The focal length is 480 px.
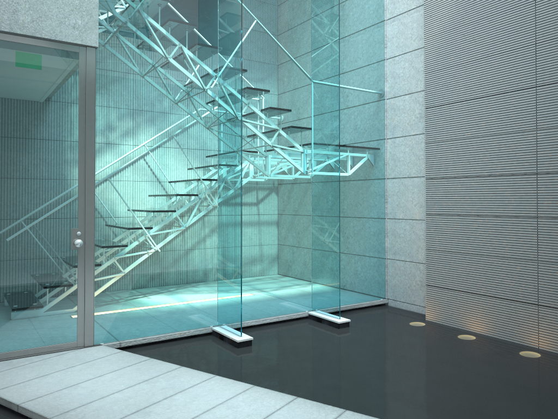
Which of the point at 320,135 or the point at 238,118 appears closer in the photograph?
the point at 238,118

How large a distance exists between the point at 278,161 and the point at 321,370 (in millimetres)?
1829

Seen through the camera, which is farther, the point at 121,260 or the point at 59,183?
the point at 121,260

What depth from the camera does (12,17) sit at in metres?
3.04

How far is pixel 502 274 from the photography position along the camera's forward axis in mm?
3647

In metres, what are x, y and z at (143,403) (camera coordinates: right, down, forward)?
(-0.66, 1.03, 2.35)

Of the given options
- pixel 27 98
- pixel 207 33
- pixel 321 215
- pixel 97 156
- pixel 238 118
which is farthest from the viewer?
pixel 321 215

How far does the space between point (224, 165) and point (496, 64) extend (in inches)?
88.1

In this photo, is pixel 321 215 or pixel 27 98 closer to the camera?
pixel 27 98

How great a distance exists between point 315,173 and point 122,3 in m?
2.06

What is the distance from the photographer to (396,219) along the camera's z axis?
4783mm

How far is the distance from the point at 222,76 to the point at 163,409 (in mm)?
2464

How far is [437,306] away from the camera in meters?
4.15

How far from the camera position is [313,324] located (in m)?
4.11

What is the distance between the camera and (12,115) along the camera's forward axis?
120 inches

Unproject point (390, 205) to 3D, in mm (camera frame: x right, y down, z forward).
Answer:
(1122, 127, 4839)

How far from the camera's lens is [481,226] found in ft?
12.5

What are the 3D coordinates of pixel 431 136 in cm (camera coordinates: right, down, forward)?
(133, -49, 421)

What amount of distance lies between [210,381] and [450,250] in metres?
2.35

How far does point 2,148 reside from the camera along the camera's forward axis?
3021 millimetres

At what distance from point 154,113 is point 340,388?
2.27m

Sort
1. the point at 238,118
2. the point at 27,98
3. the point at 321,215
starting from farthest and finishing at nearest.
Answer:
the point at 321,215 > the point at 238,118 > the point at 27,98

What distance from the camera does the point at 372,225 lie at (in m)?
4.78
